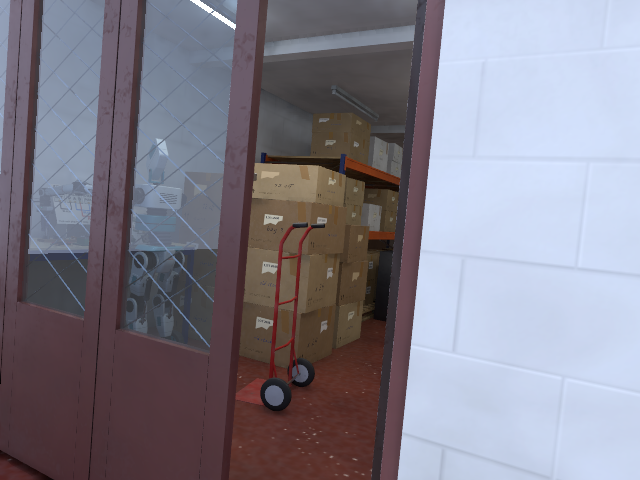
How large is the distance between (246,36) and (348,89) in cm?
404.8

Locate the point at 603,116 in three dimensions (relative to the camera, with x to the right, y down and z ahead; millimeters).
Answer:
(574, -250, 925)

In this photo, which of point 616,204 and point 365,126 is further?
point 365,126

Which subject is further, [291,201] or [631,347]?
[291,201]

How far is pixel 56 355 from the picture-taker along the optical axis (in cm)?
188.2

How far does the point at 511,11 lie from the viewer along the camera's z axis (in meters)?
1.005

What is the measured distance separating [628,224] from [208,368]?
1238mm

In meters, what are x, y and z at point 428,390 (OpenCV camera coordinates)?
(0.258, 0.359, 1.089)

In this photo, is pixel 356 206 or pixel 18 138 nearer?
pixel 18 138

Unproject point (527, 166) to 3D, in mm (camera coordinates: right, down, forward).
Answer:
(449, -159, 990)

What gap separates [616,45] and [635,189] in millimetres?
291

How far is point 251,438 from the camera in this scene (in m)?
2.406

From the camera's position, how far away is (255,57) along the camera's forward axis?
142.5cm

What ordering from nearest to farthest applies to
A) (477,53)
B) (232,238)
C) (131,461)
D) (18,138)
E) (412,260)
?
(477,53)
(412,260)
(232,238)
(131,461)
(18,138)

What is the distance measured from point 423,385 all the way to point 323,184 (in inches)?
102.61

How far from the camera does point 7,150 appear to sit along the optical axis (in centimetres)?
204.4

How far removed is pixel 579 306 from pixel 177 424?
4.275 feet

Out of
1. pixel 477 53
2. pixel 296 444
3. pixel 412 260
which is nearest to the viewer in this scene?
pixel 477 53

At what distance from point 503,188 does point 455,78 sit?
280mm

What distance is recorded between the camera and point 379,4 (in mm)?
3176

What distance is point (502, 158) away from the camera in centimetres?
101.3

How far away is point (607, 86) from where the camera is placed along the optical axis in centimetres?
92.2

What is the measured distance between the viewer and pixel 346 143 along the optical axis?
5.183 m
